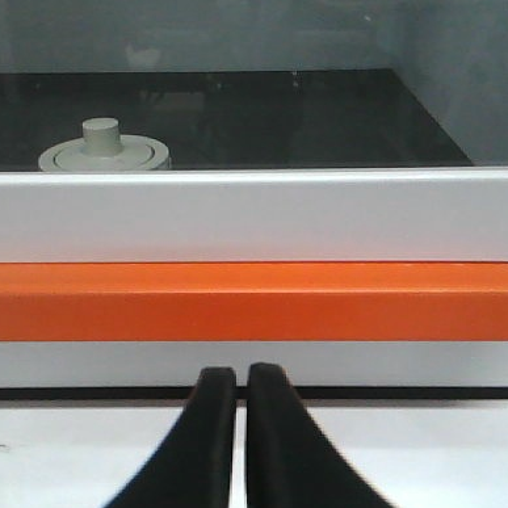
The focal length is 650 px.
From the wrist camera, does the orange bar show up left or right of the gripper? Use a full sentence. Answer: Relative to the gripper, the orange bar is on the left.
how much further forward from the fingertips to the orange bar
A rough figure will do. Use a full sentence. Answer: Projected onto the approach axis, the distance from the fingertips to the orange bar comes to 11 cm.
